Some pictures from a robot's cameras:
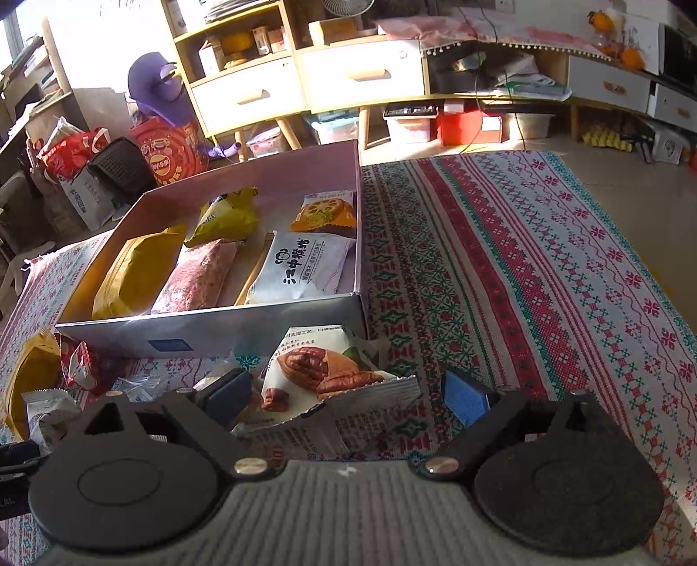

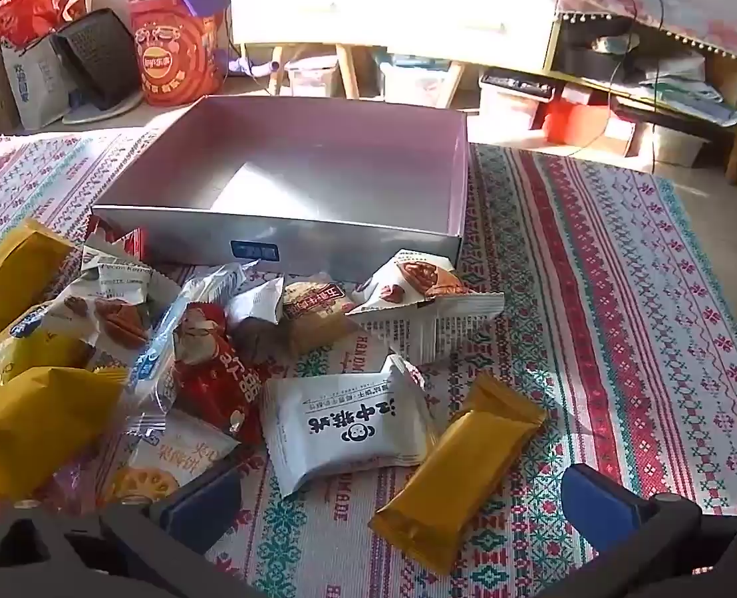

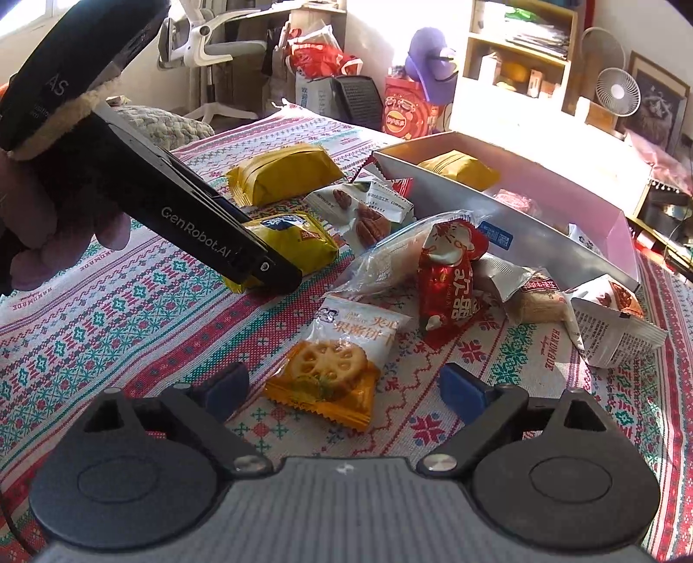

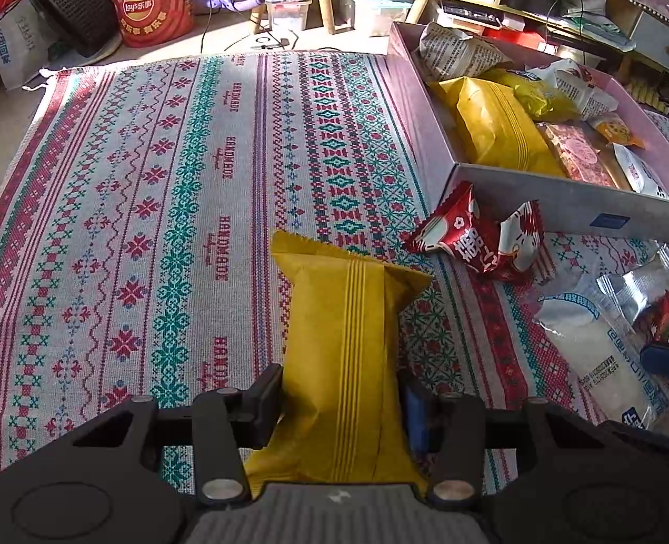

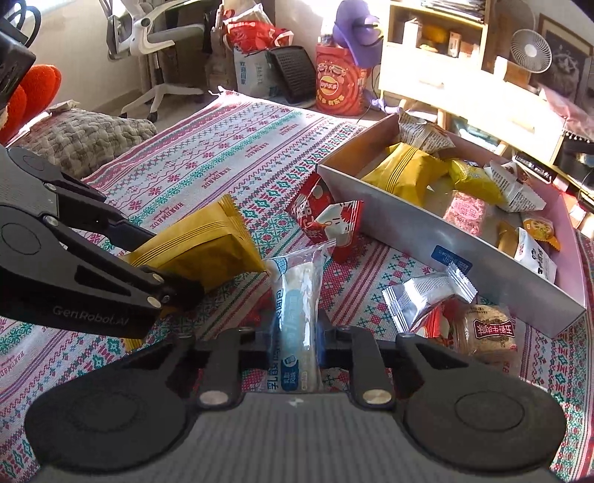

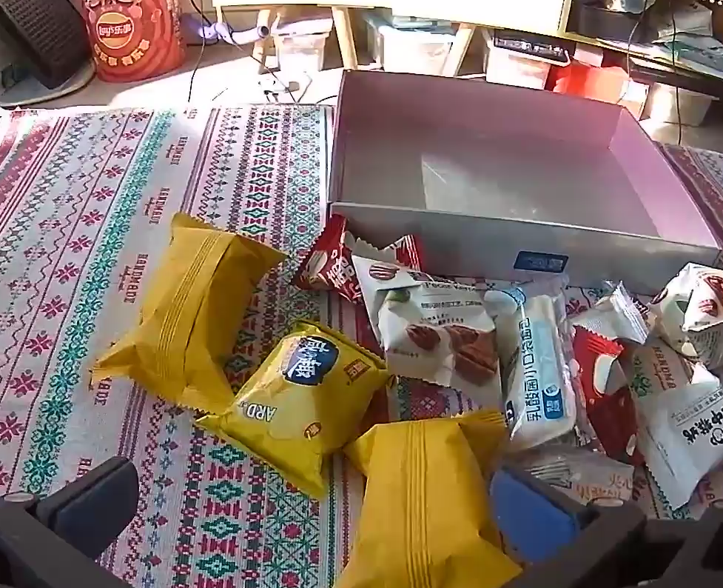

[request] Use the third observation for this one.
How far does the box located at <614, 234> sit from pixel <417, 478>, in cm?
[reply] The direct distance between pixel <417, 478> and the box located at <614, 234> works out to 38.8 centimeters.
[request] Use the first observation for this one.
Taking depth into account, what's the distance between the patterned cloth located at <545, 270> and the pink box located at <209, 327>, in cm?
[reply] The estimated distance from the pink box located at <209, 327> to the patterned cloth located at <545, 270> is 21.8 centimeters.
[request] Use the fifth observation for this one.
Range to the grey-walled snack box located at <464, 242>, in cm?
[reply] Along the camera's viewing axis, the grey-walled snack box located at <464, 242> is 16.3 centimeters out.
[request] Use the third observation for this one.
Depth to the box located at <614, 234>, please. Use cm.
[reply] From the lens, the box located at <614, 234> is about 27.2 centimeters away.
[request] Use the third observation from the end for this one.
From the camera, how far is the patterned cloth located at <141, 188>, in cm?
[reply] The z-distance from the camera to the patterned cloth located at <141, 188> is 21.7 centimeters.
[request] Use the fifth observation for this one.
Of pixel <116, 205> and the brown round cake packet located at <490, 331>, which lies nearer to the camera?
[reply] Of the two, pixel <116, 205> and the brown round cake packet located at <490, 331>, the one nearest the camera is the brown round cake packet located at <490, 331>.
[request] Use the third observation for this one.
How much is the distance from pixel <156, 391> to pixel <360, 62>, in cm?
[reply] A string stretched from pixel <156, 391> to pixel <360, 62> would measure 166.0 centimeters.
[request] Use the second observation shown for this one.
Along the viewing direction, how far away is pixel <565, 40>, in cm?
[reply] By my estimate, pixel <565, 40> is 98.3 centimeters from the camera.
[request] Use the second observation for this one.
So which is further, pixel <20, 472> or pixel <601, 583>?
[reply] Of pixel <20, 472> and pixel <601, 583>, the more distant from the viewpoint is pixel <20, 472>.
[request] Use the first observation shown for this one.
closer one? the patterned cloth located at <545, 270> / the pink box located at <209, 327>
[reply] Out of the patterned cloth located at <545, 270> and the pink box located at <209, 327>, closest to the camera is the pink box.
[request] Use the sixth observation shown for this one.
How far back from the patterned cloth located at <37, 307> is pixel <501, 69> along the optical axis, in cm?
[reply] The distance from the camera to pixel <501, 69> minus the distance to the patterned cloth located at <37, 307> comes out to 93.2 centimeters.
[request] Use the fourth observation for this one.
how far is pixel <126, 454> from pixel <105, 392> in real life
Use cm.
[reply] In the real scene, pixel <105, 392> and pixel <126, 454> are separated by 10.7 centimeters, point to point.
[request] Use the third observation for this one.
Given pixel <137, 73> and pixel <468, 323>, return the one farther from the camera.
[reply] From the camera's viewpoint, the farther of pixel <137, 73> and pixel <468, 323> is pixel <137, 73>.
